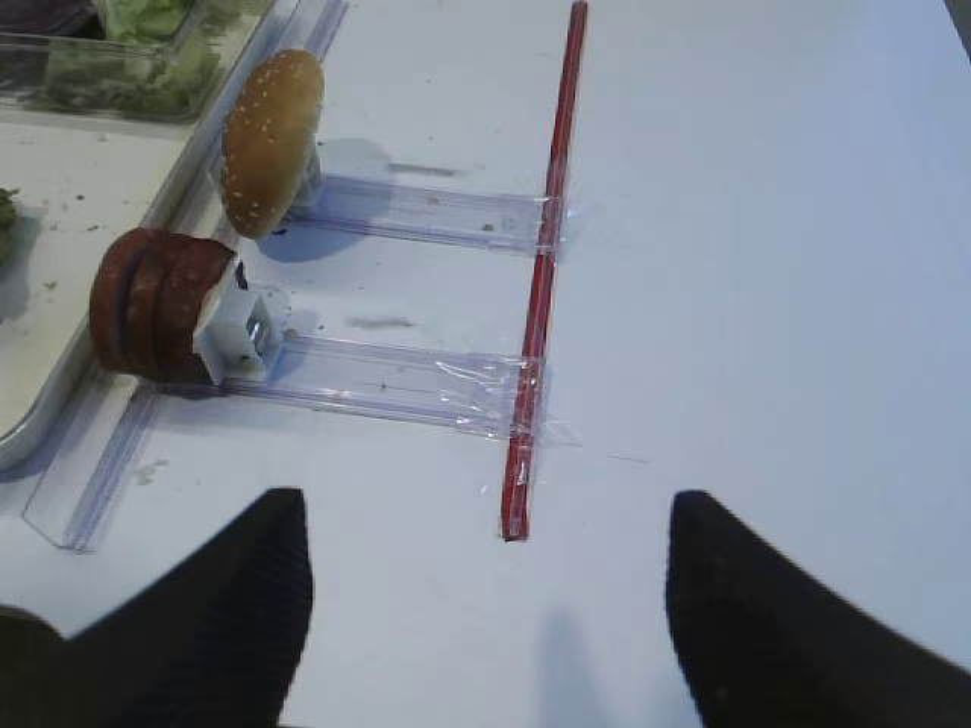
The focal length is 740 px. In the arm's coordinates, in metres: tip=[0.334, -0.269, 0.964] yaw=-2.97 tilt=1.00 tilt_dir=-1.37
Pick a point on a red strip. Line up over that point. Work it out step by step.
Red strip: pixel (543, 269)
Going straight down, the gripper lands at: (509, 720)
Offset right in the picture ~ 0.022 m
Offset up in the picture ~ 0.209 m
Picture right, in the arm's axes = (cos(yaw), sin(yaw)) = (cos(-2.97), sin(-2.97)) = (-0.985, -0.171)
Picture up, in the arm's axes = (-sin(yaw), cos(yaw)) = (0.171, -0.985)
Move = offset right * picture right + offset up * picture up = 0.022 * (-0.985, -0.171) + 0.209 * (0.171, -0.985) = (0.014, -0.210) m
New position = tip + move = (0.334, -0.269) + (0.014, -0.210) = (0.348, -0.479) m
Length of the move = sqrt(0.014**2 + (-0.210)**2) = 0.210 m
Lined up already (within 0.02 m)? 0.210 >= 0.02, so no
